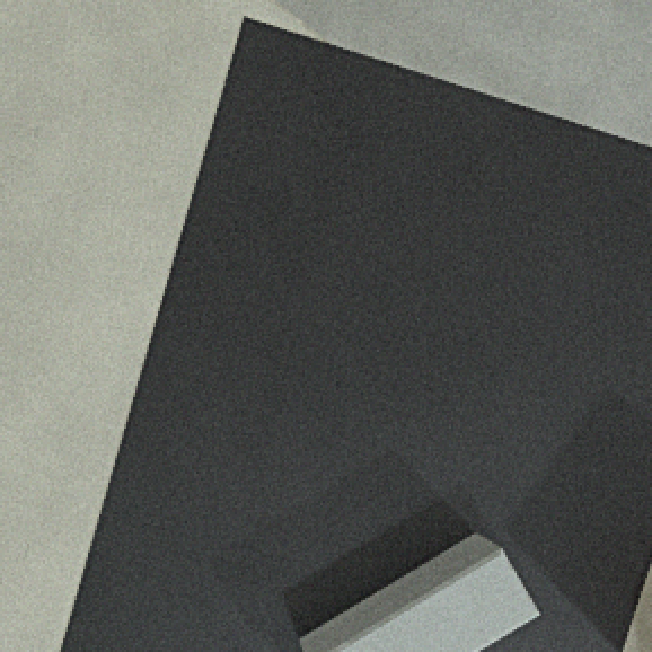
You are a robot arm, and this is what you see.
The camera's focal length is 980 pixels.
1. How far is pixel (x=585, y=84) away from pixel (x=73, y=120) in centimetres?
81 centimeters
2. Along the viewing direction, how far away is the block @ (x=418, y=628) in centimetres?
35 centimeters
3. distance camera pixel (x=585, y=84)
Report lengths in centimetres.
108 centimeters
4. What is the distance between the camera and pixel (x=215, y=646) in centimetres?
37 centimeters
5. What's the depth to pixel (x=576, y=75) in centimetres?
108 centimeters
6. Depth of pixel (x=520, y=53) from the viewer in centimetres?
107 centimeters
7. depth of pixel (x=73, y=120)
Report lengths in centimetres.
37 centimeters
